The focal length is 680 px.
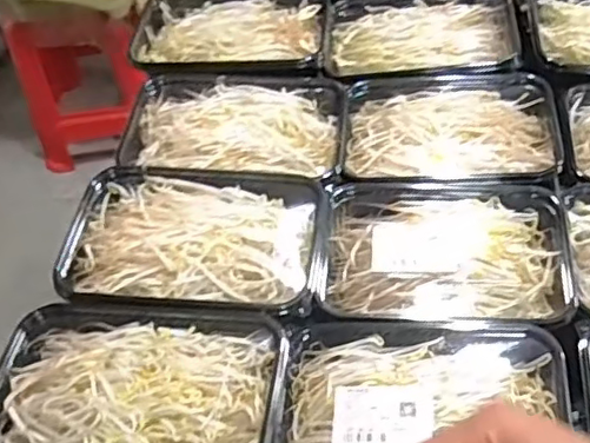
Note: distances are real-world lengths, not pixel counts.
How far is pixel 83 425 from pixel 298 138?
28.0 centimetres

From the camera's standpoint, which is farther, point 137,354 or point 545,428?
point 137,354

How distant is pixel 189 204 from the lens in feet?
1.747

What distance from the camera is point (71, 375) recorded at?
0.449 meters

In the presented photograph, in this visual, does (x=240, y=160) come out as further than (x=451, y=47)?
No

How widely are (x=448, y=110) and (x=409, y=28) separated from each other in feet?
0.388

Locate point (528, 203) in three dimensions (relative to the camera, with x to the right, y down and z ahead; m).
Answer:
(0.181, -0.014, 0.509)

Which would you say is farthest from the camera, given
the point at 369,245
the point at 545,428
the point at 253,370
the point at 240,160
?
the point at 240,160

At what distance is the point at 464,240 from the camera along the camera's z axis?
0.487 metres

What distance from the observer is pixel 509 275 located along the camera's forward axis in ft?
1.550

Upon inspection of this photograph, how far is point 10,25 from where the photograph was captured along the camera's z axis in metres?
1.963

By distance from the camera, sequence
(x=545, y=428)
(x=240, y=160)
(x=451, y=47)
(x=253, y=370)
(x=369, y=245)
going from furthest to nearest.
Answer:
(x=451, y=47) > (x=240, y=160) > (x=369, y=245) > (x=253, y=370) > (x=545, y=428)

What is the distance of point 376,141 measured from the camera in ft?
1.905

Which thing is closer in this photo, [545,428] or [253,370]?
[545,428]

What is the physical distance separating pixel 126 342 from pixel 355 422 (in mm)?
164

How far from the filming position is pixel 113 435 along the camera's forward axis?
42.1 cm

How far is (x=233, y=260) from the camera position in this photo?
1.620 feet

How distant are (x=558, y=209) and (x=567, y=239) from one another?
2.5 centimetres

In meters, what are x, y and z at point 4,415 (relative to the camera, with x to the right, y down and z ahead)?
(-0.180, 0.123, 0.447)

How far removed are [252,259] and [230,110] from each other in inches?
6.53

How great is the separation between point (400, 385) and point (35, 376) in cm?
23.7

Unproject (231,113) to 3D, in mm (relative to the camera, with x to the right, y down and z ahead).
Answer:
(-52, -91, 599)

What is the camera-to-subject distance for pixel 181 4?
28.73 inches
